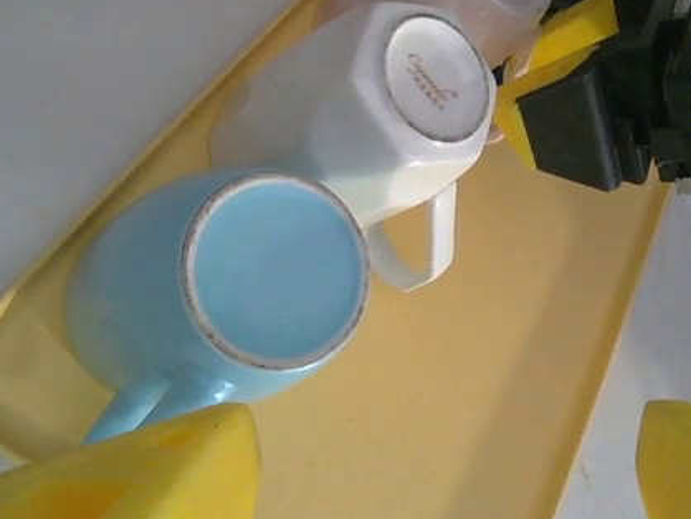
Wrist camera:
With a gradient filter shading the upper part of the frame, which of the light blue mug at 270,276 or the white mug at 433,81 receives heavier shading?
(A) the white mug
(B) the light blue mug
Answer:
(A) the white mug
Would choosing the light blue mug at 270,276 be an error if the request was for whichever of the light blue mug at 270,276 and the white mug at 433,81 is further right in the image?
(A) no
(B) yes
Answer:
(B) yes
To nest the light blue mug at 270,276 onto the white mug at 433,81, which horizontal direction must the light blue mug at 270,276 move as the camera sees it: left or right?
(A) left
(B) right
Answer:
(B) right
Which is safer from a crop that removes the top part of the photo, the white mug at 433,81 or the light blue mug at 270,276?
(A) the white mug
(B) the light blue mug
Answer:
(B) the light blue mug
